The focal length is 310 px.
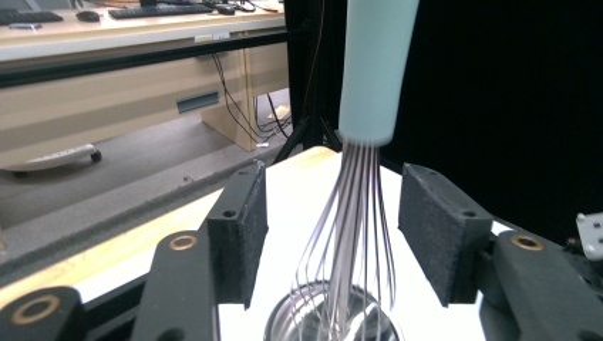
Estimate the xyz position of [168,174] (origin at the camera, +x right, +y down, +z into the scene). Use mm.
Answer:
(-709, 17, 1639)

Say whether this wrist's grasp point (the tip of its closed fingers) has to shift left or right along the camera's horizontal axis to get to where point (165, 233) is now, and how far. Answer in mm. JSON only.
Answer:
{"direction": "left", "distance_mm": 215}

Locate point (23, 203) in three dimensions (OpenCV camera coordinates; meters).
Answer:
(-1.298, 0.155, 1.428)

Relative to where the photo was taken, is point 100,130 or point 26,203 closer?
point 100,130

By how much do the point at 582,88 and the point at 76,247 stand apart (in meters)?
1.72

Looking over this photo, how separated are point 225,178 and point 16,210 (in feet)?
3.06

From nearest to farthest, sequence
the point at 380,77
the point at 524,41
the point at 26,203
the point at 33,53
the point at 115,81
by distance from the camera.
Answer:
the point at 380,77, the point at 524,41, the point at 33,53, the point at 115,81, the point at 26,203

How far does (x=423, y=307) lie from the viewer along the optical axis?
1.160 feet

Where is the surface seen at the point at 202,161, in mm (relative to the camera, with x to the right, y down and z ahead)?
(-561, -54, 1748)

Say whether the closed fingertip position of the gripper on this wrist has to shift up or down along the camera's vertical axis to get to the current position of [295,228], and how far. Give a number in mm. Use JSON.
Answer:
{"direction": "down", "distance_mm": 78}

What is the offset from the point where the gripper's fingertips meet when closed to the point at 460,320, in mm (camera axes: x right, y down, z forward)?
(167, 159, 228)

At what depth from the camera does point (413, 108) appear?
1042 mm

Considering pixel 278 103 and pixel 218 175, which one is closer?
pixel 218 175

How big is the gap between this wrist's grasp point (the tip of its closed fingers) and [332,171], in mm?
474

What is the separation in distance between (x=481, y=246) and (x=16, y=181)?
2.12 meters

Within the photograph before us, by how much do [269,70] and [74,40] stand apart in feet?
2.89

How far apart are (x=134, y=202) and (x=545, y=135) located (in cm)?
159.4

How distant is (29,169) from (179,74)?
93.9 cm

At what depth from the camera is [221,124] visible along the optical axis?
1954 mm

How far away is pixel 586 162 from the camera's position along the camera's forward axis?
0.80 m

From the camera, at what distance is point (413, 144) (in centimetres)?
110.3

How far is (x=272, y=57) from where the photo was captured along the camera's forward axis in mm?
1653

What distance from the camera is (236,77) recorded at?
62.01 inches

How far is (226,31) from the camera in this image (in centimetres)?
138.4

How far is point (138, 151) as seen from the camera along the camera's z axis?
6.010 feet

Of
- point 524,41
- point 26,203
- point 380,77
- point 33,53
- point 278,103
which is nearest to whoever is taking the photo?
point 380,77

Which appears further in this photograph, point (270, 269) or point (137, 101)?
point (137, 101)
